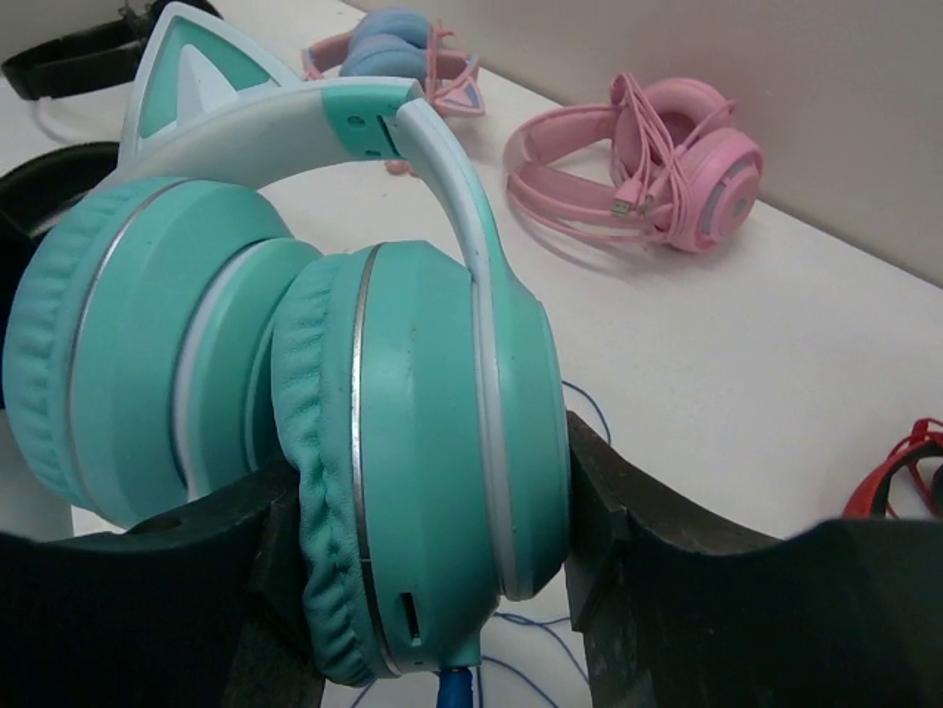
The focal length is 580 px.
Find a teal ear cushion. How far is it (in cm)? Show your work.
Location: (313, 335)
Edge pixels: (317, 261), (329, 678)
Size in the image = √((329 - 317)² + (678 - 261)²) = 417 px
Actual size ≈ 7.9 cm
Depth = focal length × actual size / size in the image = 580 × 7.9 / 417 = 11.0 cm
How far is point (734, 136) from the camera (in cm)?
46.0
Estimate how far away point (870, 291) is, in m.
0.532
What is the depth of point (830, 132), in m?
0.508
